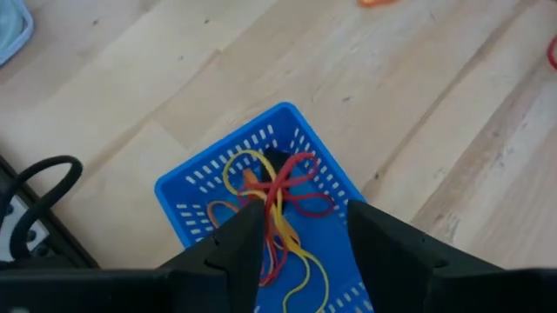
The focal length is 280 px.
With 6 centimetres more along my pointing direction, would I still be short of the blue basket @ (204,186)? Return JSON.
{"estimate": true}

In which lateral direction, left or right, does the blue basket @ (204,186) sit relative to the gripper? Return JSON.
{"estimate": "left"}

